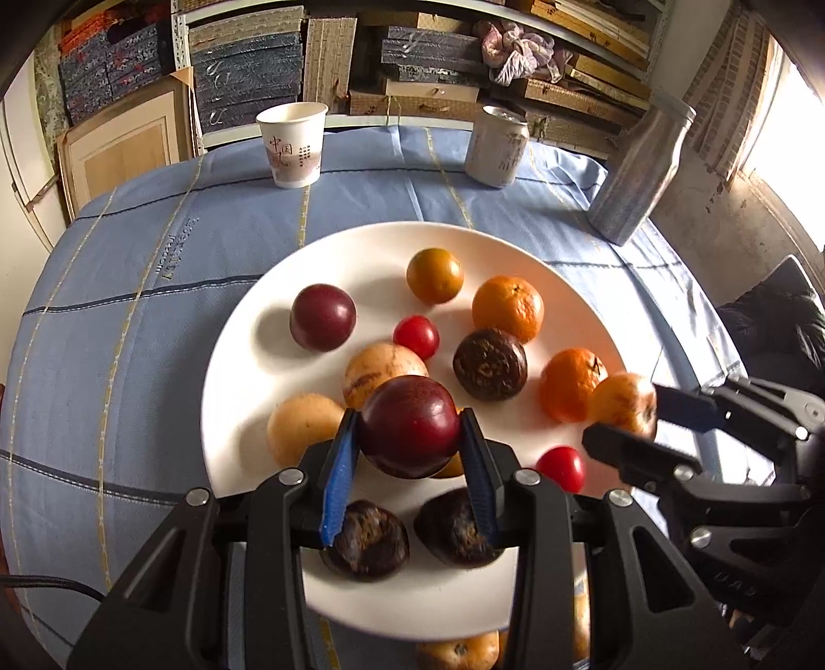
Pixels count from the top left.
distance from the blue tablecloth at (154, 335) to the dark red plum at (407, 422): 8.3 inches
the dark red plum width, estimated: 1.4 inches
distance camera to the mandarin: 6.3 inches
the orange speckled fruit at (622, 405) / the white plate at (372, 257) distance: 7.1 inches
